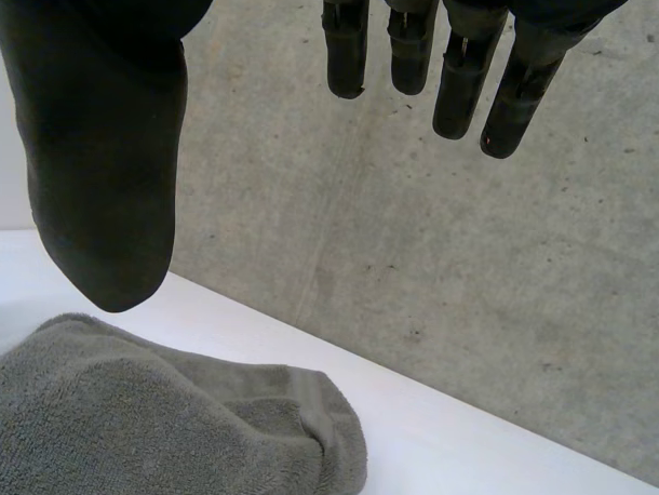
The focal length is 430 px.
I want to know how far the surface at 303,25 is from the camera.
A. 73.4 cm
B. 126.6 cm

A.

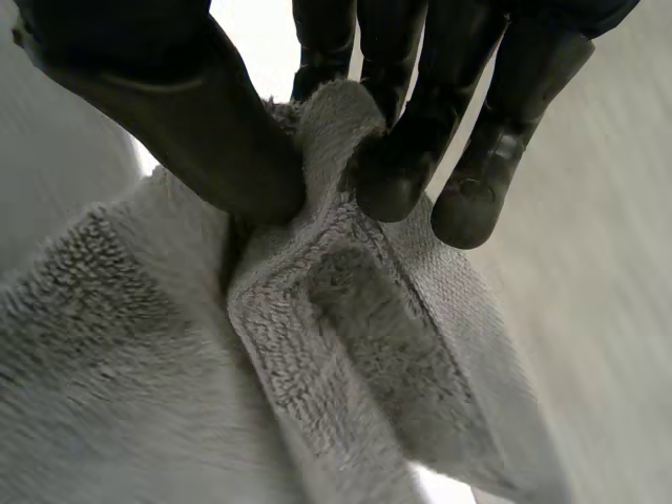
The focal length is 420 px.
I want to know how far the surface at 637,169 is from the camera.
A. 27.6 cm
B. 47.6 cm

B.

